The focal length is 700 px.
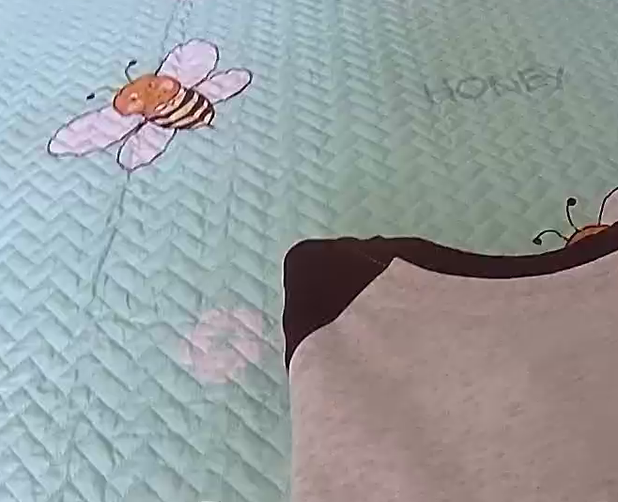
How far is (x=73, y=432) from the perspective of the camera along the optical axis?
1.173ft

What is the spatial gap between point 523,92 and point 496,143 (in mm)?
78

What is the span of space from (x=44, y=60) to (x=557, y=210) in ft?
1.641

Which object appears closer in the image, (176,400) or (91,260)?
(176,400)

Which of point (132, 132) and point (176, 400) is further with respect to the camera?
point (132, 132)

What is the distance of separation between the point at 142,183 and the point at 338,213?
14.7cm

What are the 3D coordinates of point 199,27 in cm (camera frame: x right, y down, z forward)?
(-10.9, -21.6, 64.9)

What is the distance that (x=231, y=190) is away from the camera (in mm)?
479

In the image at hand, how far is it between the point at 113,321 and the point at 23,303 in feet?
0.232

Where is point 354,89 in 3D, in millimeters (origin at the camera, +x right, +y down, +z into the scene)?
(34, -130, 551)

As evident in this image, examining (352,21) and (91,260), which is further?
(352,21)

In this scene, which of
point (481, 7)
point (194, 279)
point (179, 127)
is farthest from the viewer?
point (481, 7)

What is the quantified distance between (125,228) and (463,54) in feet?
1.055

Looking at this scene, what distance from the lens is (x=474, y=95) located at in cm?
53.7

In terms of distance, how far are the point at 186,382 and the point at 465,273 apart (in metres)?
0.160

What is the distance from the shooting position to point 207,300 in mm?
412

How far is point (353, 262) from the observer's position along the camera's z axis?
35.8 centimetres

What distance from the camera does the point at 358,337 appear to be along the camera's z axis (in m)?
0.325

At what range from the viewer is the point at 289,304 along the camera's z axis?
0.347 m

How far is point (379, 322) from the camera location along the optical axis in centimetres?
33.1

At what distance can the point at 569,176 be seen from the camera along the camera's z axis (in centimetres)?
46.3

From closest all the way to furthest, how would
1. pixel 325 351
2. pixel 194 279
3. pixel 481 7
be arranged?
pixel 325 351, pixel 194 279, pixel 481 7

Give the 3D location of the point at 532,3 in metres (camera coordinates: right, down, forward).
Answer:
(0.216, -0.256, 0.651)
